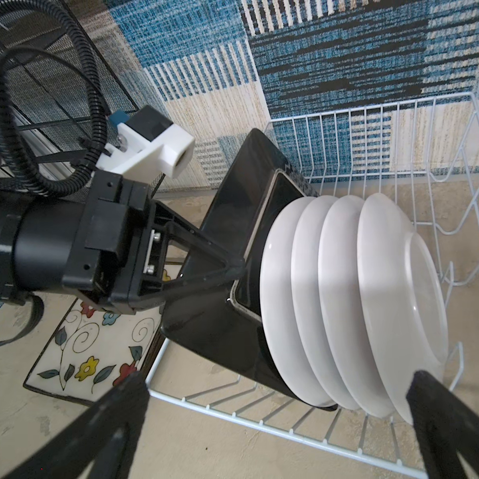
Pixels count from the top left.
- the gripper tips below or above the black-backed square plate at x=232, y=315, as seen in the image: below
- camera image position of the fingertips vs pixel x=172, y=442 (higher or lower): higher
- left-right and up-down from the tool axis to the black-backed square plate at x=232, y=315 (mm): 38 left, 56 down
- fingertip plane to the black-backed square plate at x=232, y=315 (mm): 100
